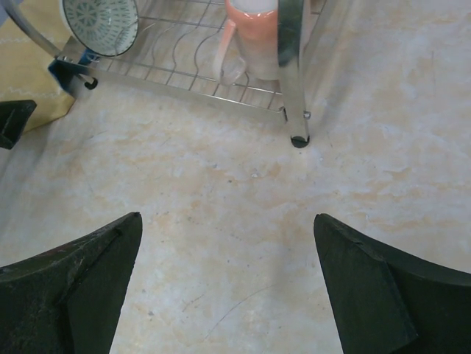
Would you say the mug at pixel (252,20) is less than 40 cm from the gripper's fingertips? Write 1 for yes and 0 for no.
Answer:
1
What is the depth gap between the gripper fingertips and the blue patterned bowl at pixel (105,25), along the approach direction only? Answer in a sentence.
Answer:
In the pointing direction, the distance still to close between the jaws and the blue patterned bowl is 38.4 cm.
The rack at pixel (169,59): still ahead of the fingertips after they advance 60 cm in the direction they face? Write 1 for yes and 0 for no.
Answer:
0
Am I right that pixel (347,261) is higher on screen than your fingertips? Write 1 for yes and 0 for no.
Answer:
0.
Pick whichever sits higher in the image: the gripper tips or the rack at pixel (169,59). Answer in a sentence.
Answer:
The rack at pixel (169,59) is higher in the image.
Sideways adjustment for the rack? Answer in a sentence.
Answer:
Lining my fingers up with the rack takes a sideways move of 10.2 cm to the left.
